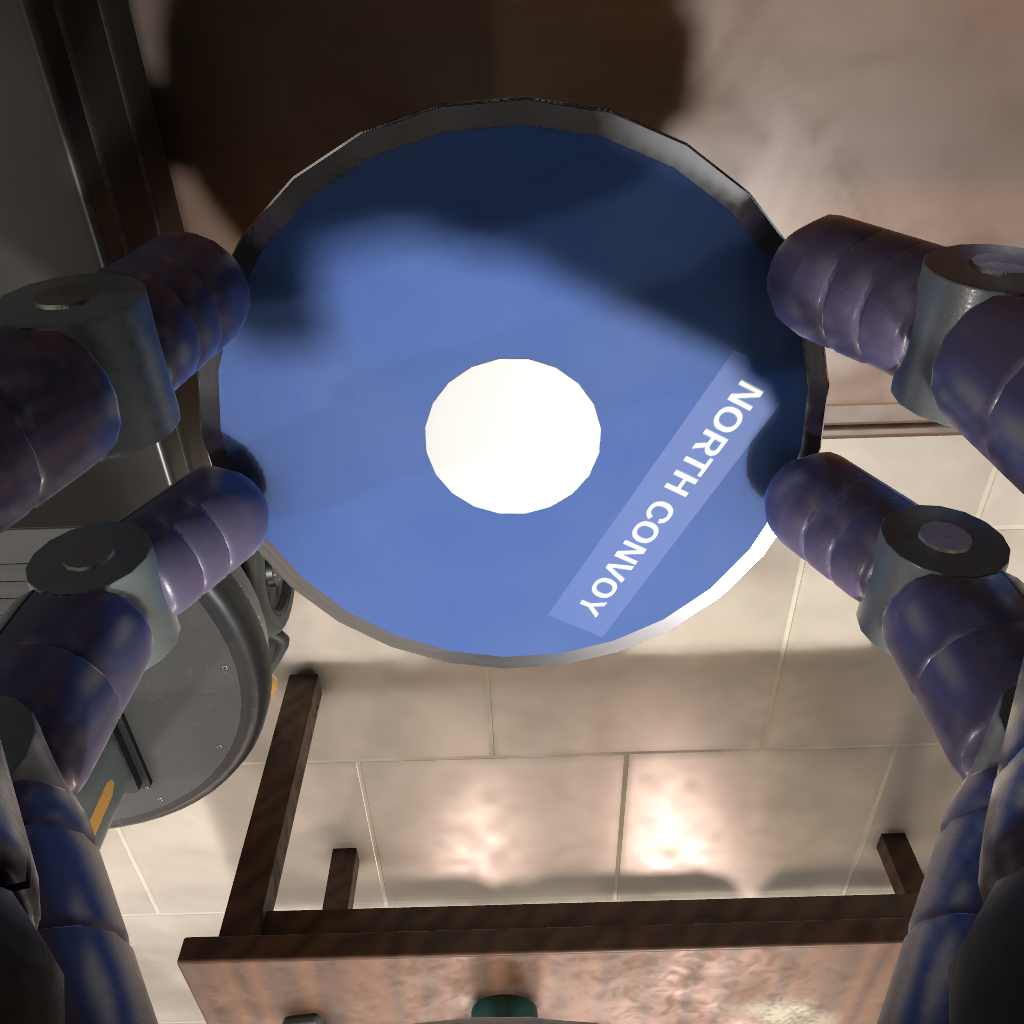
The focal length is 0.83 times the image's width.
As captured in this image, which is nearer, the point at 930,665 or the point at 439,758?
the point at 930,665

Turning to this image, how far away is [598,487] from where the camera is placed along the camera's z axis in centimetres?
17.1

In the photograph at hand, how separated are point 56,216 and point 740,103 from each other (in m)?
0.17

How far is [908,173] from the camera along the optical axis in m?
0.23

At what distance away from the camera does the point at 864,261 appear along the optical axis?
122 mm

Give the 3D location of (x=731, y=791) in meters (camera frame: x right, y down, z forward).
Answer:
(0.380, 0.484, 1.479)

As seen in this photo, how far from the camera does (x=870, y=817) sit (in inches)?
60.19

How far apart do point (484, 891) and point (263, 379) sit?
167.1cm

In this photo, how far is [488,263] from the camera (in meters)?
0.15

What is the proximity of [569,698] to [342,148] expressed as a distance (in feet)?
4.13

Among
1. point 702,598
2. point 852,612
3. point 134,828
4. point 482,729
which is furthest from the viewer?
point 134,828

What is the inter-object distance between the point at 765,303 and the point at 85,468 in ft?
0.37

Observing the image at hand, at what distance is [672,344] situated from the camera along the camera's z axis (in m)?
0.15

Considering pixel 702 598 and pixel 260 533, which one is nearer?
pixel 260 533

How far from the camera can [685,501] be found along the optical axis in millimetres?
172

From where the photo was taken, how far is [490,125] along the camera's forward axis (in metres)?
0.14

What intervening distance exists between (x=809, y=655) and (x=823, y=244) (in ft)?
4.13

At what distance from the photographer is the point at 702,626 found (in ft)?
4.12

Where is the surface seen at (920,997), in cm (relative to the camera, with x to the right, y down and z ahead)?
(4.0, 4.7, 8.3)

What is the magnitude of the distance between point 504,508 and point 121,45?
5.63 inches

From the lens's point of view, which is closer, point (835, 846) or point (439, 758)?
point (439, 758)

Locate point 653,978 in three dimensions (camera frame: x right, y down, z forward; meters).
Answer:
(0.157, 0.519, 0.950)

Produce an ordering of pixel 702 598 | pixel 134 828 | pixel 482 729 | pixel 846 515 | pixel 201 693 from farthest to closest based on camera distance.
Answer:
pixel 134 828 > pixel 482 729 > pixel 201 693 > pixel 702 598 > pixel 846 515
